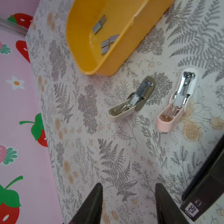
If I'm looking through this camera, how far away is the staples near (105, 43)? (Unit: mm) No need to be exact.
311 millimetres.
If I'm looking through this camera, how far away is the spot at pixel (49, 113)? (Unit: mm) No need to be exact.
537 millimetres.
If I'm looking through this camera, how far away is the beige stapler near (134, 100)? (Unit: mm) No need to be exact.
242 millimetres.
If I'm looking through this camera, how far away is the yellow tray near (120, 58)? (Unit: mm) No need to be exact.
258 millimetres.
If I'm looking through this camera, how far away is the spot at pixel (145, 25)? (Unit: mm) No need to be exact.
216 millimetres.
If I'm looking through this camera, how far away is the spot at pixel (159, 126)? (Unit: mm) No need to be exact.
162 millimetres.
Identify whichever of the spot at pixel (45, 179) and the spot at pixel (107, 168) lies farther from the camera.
The spot at pixel (45, 179).
